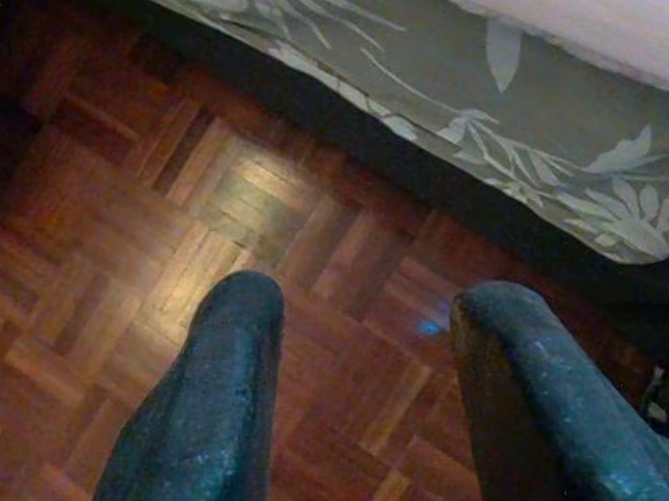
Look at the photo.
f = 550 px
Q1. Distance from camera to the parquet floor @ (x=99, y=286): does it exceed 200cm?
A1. no

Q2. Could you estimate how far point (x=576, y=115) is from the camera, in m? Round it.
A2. Roughly 0.29m.

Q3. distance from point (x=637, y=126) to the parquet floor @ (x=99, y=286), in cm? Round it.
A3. I'd say 67cm.

